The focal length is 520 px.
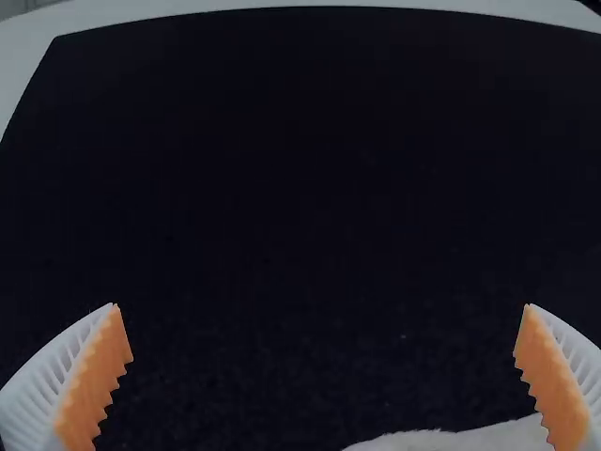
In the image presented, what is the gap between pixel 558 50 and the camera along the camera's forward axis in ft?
2.364

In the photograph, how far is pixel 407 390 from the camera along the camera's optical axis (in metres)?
0.283

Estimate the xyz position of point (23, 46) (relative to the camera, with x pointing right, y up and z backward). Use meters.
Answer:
(-0.470, 0.291, -0.611)

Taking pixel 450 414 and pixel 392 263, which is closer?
pixel 450 414

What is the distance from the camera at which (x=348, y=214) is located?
383mm

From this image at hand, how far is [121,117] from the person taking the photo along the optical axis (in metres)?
0.455

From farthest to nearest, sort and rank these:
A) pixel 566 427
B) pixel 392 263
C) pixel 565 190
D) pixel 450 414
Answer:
pixel 565 190
pixel 392 263
pixel 450 414
pixel 566 427

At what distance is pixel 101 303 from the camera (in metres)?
0.303

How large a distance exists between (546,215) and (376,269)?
16.9 centimetres

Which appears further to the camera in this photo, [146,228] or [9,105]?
[9,105]

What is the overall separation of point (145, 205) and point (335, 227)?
0.145 meters

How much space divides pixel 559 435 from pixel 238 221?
307 mm

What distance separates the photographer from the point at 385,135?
463mm

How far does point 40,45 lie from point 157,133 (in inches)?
14.74

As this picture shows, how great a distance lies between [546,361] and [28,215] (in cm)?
38.7

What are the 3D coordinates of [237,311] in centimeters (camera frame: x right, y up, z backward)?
(-5.6, -4.7, -31.2)

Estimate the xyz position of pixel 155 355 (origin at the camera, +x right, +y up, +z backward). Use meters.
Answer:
(-0.101, -0.071, -0.282)

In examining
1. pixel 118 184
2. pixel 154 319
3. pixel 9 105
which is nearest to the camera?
pixel 154 319

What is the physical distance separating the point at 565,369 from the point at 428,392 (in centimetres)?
20.6

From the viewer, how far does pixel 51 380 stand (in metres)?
0.083

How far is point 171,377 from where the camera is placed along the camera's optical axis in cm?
27.4

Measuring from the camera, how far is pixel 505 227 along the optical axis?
1.276ft

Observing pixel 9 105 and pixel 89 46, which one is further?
pixel 89 46
